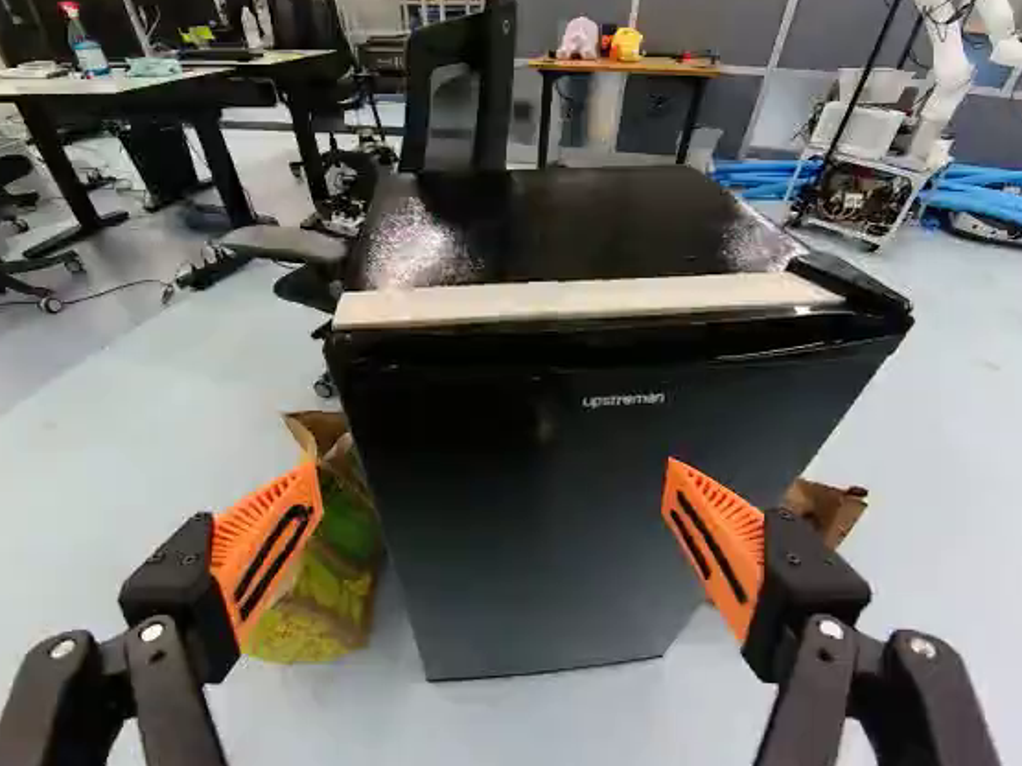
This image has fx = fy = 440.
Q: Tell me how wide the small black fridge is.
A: I'd say 0.441 m.
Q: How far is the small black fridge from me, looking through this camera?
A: I'd say 0.330 m.
